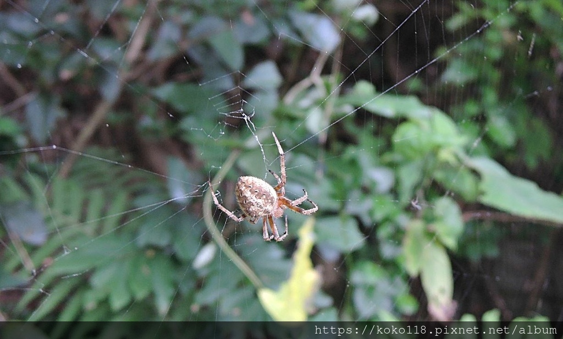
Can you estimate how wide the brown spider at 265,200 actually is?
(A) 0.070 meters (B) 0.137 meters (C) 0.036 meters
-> (C)
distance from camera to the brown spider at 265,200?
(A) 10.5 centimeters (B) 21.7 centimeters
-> (B)
